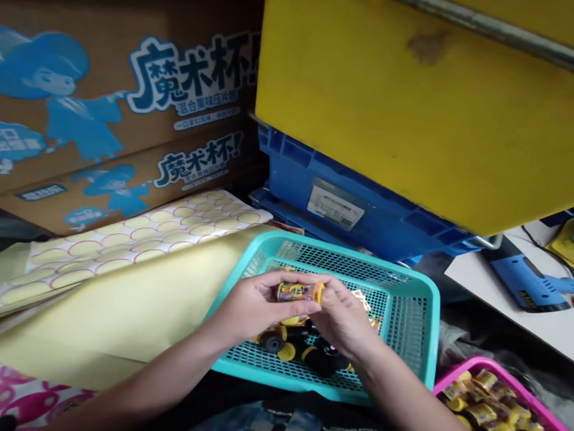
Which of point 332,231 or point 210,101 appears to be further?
point 332,231

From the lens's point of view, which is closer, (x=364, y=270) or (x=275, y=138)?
(x=275, y=138)

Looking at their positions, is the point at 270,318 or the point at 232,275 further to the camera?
the point at 232,275

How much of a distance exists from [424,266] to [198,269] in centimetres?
69.1

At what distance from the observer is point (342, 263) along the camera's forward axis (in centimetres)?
41.8

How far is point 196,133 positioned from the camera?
1.404 feet

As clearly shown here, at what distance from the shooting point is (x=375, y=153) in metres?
0.253

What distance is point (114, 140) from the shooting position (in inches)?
13.06

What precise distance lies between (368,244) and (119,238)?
47.7 cm

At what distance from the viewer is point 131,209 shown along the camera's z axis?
48.7 centimetres

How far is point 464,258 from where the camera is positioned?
0.498 metres

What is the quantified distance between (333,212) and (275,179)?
148mm

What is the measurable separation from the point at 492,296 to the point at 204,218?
0.660 m

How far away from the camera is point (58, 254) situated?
395mm

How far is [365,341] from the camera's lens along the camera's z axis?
0.219 meters

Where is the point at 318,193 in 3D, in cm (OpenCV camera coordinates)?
(6.0, -5.0, 42.3)

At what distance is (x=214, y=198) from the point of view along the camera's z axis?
0.565 metres

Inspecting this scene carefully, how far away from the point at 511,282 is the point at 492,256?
0.080 m

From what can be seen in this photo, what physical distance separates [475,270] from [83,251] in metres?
0.788

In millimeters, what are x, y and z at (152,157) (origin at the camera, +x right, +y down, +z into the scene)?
(-222, -124, 418)

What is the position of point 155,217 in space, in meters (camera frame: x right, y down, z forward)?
(-0.266, 0.008, 0.491)

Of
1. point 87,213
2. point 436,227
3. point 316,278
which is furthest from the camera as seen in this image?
point 87,213

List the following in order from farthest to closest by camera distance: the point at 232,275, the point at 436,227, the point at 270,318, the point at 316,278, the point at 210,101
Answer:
the point at 210,101, the point at 232,275, the point at 436,227, the point at 316,278, the point at 270,318
